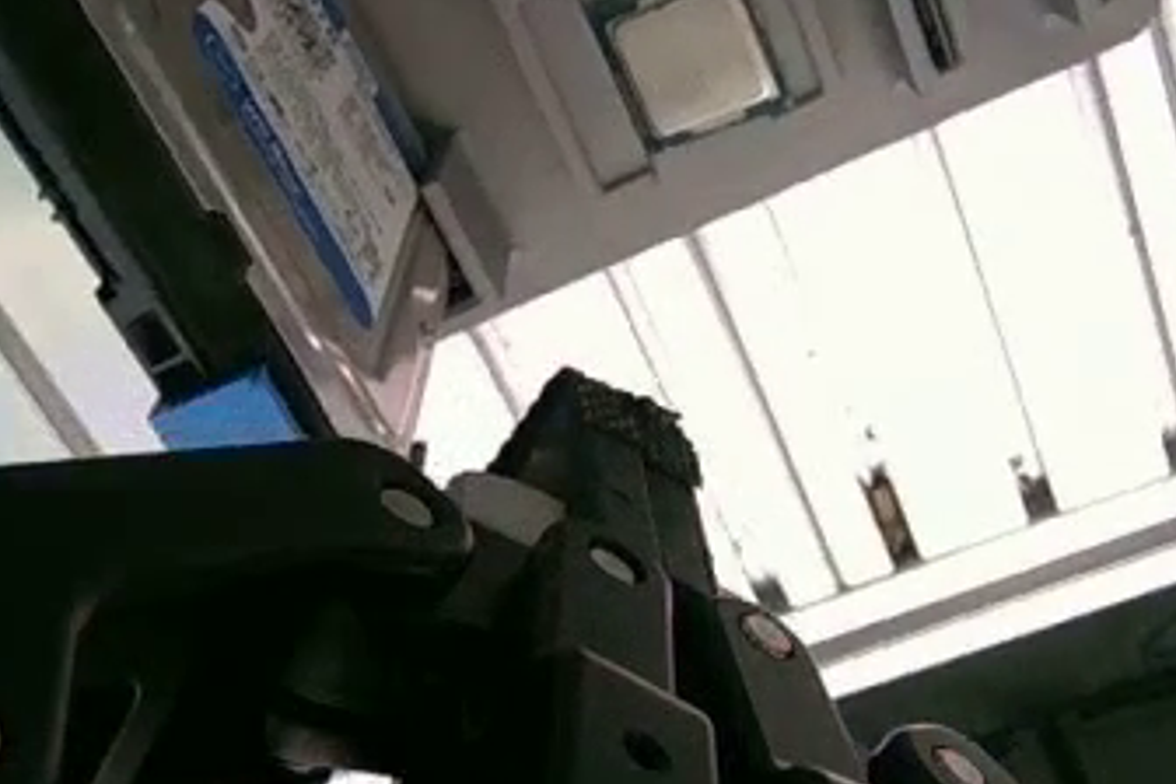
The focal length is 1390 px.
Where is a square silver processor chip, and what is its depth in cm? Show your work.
Pixel: (694, 57)
Edge pixels: (629, 83), (759, 31)
Size in pixels = sqrt((759 - 629)^2 + (83 - 31)^2) = 140 px
Physical size ≈ 3.2 cm
Distance = focal length * physical size / size in pixels = 1390 * 3.2 / 140 = 31.8 cm
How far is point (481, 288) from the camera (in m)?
0.317
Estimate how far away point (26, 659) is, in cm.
8.2
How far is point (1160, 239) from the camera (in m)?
0.352
